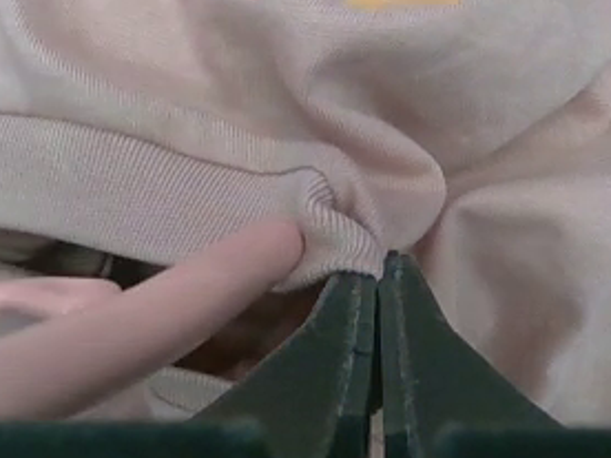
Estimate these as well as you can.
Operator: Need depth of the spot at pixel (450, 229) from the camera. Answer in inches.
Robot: Approximately 6.7in.
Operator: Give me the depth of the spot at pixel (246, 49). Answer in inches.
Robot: Approximately 6.4in.
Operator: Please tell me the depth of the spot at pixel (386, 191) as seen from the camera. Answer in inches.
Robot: Approximately 6.3in.
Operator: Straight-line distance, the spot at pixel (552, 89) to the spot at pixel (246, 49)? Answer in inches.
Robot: Approximately 2.5in.
